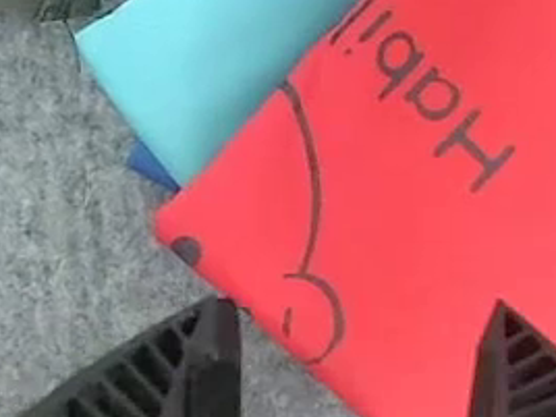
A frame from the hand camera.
How far from the surface at (208, 359) is the surface at (225, 187)? Give it in mm. Format: JSON Answer: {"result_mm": 133}
How far is the surface at (453, 382) away from the surface at (440, 86)? Give it in mm. Format: JSON Answer: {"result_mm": 80}
How far into the scene is the surface at (366, 50), counting from the camera? Give it in mm. Format: JSON Answer: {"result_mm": 251}
Guess how far the surface at (208, 359) is from the lens. Give it in mm. Format: JSON Answer: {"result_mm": 123}
Depth reading at the surface at (440, 86)? Give it in mm. Format: JSON Answer: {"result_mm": 253}
Depth to the surface at (517, 293), please. Give it in mm. Format: JSON Answer: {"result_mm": 250}
Looking at this photo, what's the depth of the surface at (225, 187)? Give it in mm. Format: JSON Answer: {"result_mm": 253}
